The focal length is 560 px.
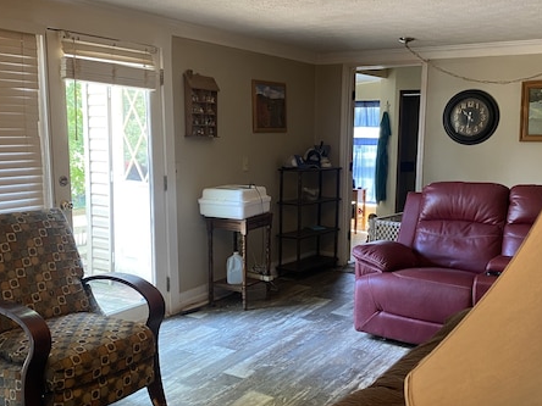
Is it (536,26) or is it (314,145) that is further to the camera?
(314,145)

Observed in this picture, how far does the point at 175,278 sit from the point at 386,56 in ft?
9.83

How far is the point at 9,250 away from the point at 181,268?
1759 millimetres

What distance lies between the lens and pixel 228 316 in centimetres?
430

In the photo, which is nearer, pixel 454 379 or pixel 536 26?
pixel 454 379

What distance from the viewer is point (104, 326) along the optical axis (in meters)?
2.68

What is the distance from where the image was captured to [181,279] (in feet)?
14.5

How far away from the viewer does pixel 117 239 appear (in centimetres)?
431

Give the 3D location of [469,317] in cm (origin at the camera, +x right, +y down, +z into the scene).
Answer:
(22, 13, 62)

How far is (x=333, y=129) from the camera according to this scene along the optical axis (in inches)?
234

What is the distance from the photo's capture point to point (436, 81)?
212 inches

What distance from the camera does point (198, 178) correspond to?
452 cm

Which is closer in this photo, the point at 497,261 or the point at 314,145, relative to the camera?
the point at 497,261

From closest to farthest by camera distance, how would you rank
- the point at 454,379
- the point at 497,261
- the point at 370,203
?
the point at 454,379 → the point at 497,261 → the point at 370,203

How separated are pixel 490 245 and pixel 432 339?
2.09 metres

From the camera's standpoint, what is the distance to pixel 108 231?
4306 mm

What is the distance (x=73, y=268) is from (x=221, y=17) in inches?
81.2

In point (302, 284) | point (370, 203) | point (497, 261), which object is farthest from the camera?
point (370, 203)

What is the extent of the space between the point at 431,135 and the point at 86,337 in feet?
13.2

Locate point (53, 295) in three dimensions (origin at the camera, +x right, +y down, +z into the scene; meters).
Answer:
(-1.12, 0.48, 2.90)

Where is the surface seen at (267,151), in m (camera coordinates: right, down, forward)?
(-0.03, -0.48, 5.33)

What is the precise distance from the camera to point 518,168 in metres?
5.10

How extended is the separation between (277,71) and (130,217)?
2084mm
